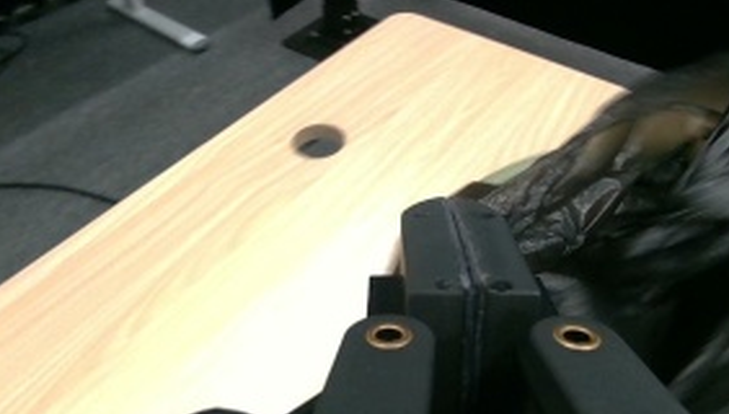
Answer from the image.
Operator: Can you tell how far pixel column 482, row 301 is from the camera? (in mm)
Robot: 80
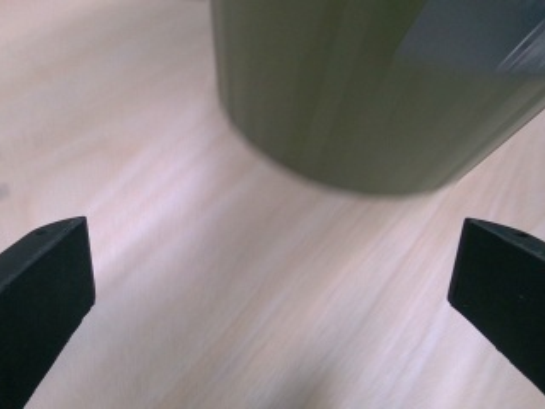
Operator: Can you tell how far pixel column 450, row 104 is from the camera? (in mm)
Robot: 128
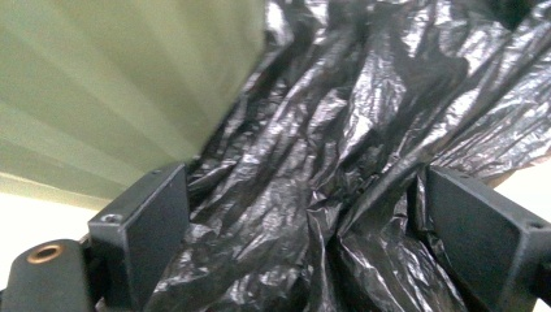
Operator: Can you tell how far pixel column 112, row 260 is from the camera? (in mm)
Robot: 62
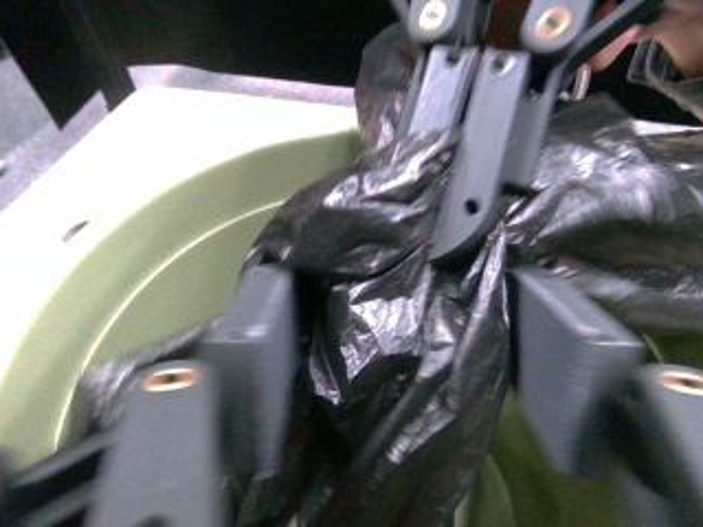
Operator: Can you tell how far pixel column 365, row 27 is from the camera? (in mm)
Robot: 1312
